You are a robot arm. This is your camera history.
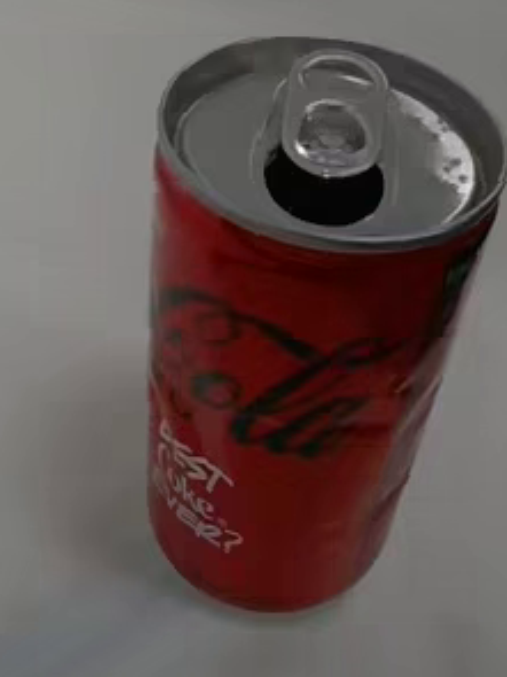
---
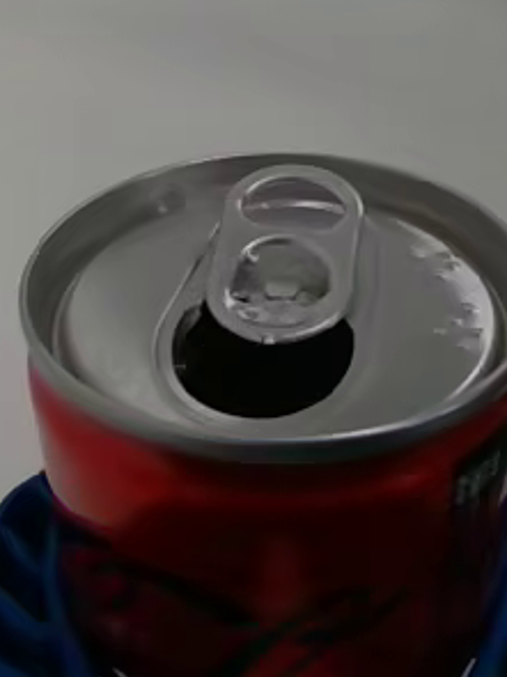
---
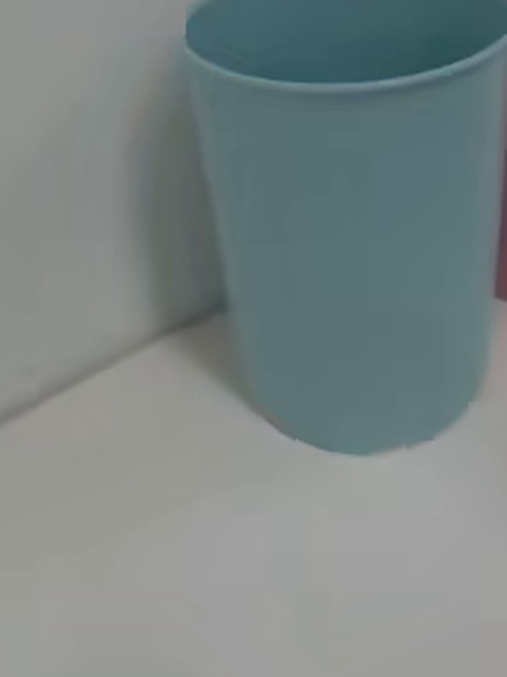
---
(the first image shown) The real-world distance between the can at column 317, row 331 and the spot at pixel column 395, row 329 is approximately 1.1cm.
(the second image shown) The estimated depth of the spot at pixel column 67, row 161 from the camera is 28.5cm.
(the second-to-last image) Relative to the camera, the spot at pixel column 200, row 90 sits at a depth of 32.3cm.
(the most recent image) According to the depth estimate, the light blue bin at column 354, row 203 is 39.2cm from the camera.
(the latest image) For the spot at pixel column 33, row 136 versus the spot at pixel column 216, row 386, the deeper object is the spot at pixel column 216, row 386.
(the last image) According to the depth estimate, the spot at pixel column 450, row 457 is 48.8cm from the camera.
